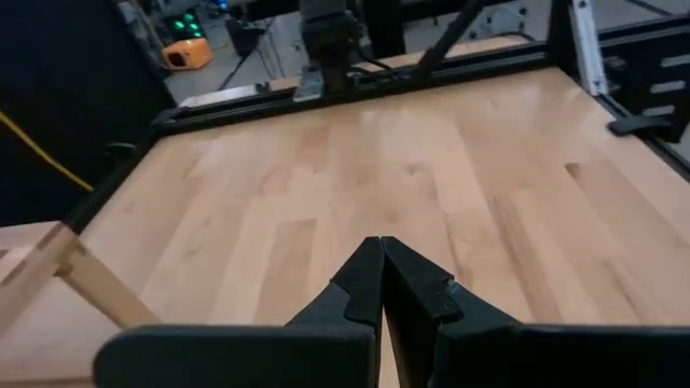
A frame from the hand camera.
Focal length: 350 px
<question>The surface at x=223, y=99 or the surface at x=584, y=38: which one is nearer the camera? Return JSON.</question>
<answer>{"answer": "surface at x=584, y=38"}</answer>
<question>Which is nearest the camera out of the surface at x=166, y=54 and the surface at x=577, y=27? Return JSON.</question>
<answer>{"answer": "surface at x=577, y=27"}</answer>
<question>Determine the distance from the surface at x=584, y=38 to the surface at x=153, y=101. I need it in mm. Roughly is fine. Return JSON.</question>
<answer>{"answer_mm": 1807}</answer>
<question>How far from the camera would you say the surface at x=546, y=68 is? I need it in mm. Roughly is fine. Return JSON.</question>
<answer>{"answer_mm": 569}</answer>
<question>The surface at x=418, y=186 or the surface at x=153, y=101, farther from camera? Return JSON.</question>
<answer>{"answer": "surface at x=153, y=101"}</answer>
